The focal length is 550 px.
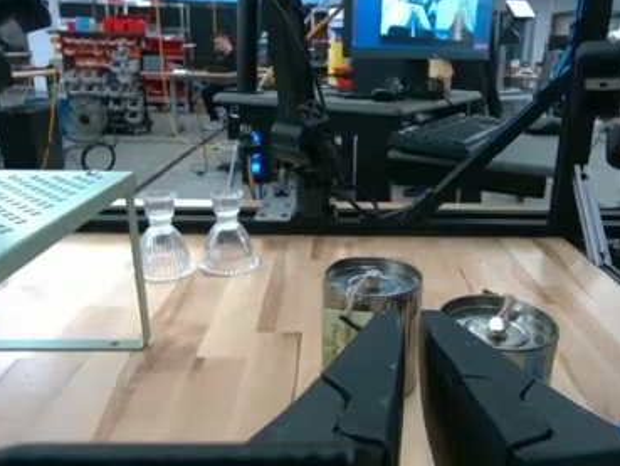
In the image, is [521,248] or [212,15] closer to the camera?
[521,248]

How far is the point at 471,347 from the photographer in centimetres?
8.3

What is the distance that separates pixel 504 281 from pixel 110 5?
3571 mm

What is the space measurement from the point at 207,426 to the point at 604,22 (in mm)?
618

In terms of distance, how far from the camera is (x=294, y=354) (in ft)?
1.449

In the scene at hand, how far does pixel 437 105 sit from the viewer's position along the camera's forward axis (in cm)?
104.7

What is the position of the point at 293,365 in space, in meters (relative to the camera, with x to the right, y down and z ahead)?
(-0.012, 0.103, 0.424)

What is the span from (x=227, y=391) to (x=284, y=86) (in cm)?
40.1

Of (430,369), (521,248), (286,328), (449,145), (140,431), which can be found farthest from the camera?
(449,145)

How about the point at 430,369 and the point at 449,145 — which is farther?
the point at 449,145

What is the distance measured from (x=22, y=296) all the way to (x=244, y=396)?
283 mm

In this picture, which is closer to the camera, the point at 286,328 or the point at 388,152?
the point at 286,328

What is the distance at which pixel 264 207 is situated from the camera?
0.751m

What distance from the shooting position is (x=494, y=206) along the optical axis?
769 mm

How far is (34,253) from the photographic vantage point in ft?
0.920

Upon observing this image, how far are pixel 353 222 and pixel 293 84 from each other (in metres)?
0.188

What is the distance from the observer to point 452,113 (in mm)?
1151

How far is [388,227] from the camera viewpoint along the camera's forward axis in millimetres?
709

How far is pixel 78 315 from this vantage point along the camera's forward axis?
50.6 centimetres

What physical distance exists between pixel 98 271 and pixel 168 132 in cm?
323.8

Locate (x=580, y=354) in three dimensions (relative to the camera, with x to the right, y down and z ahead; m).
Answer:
(0.227, 0.102, 0.434)

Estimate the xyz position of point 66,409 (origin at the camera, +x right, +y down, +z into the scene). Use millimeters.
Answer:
(-163, 119, 381)

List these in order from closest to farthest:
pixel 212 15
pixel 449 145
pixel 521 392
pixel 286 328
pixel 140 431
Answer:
1. pixel 521 392
2. pixel 140 431
3. pixel 286 328
4. pixel 449 145
5. pixel 212 15
